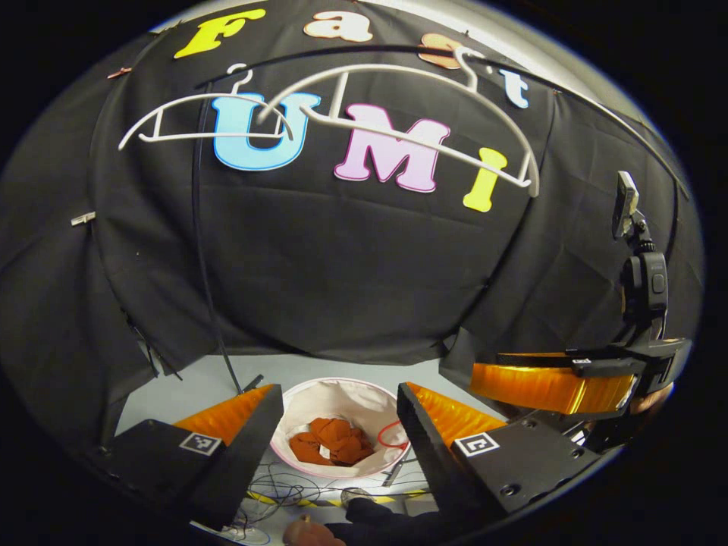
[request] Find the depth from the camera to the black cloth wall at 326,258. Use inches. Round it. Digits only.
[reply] 32
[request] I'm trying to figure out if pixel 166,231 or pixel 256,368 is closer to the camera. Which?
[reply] pixel 166,231
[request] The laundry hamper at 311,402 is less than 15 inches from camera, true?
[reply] No
